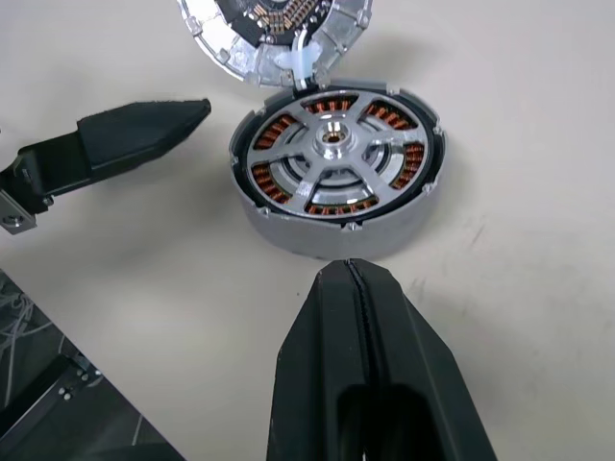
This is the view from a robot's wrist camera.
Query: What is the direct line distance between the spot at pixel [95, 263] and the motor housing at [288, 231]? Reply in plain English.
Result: roughly 10.3 cm
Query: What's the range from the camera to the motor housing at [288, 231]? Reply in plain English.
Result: Looks like 15.3 cm.
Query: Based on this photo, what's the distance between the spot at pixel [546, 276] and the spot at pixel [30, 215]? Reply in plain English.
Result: Estimated: 20.7 cm.
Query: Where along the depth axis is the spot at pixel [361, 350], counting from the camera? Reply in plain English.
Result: Maybe 6.3 cm.
